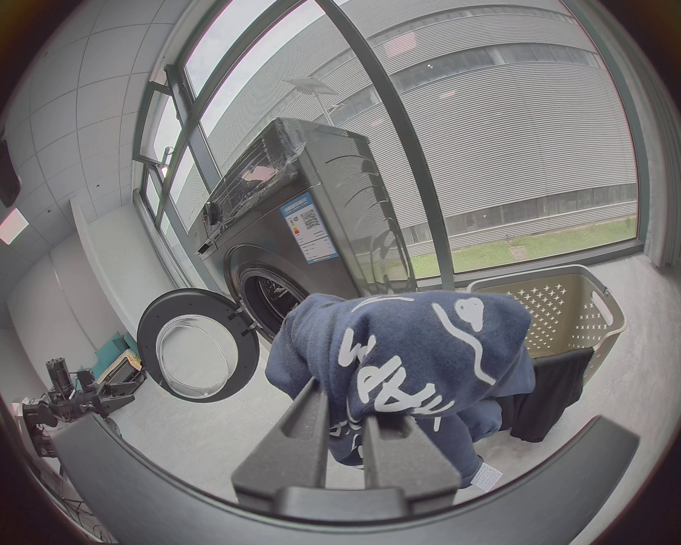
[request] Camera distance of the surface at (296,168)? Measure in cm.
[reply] 23.6 cm
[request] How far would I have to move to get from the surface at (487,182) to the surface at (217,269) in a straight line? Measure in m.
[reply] 1.200 m
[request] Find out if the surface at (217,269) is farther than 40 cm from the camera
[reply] Yes
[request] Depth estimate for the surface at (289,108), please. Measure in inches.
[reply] 33.3 in
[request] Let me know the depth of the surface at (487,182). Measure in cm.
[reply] 68.9 cm
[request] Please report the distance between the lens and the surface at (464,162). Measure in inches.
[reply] 27.3 in
